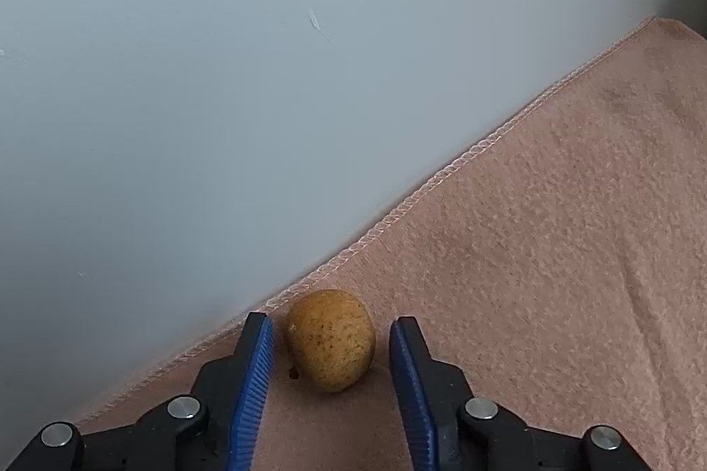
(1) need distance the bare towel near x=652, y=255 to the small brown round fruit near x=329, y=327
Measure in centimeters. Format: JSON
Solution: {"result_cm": 10.1}
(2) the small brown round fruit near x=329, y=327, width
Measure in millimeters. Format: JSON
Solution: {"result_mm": 24}
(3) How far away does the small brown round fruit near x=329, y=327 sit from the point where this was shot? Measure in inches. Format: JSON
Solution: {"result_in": 4.3}
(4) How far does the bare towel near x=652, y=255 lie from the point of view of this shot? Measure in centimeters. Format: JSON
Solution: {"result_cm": 10.2}
